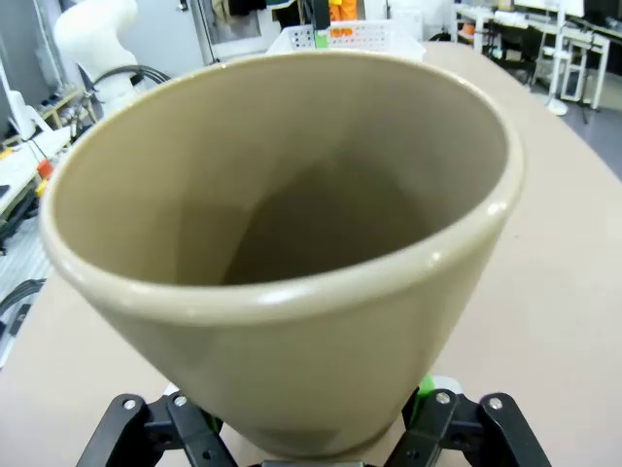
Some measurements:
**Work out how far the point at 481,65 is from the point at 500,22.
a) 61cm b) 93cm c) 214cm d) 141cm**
c

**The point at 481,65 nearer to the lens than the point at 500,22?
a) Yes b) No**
a

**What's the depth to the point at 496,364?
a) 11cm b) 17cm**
b

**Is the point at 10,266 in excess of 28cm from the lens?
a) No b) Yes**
b

